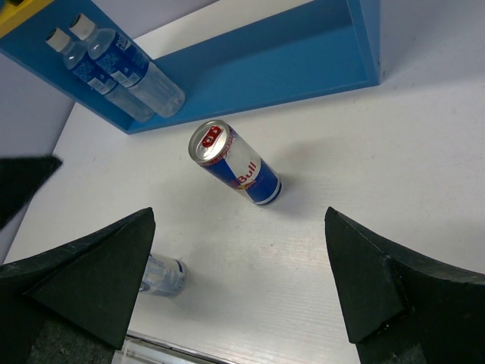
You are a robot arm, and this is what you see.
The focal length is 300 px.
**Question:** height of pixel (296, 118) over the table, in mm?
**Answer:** 0

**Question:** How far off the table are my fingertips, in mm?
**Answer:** 215

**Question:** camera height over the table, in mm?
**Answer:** 336

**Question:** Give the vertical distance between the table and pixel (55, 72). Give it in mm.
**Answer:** 174

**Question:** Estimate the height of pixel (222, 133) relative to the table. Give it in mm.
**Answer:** 130

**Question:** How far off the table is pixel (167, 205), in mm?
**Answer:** 0

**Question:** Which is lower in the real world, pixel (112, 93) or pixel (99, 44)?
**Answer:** pixel (112, 93)

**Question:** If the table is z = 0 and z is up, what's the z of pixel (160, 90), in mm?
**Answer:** 67

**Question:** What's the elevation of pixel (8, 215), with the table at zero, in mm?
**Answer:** 226

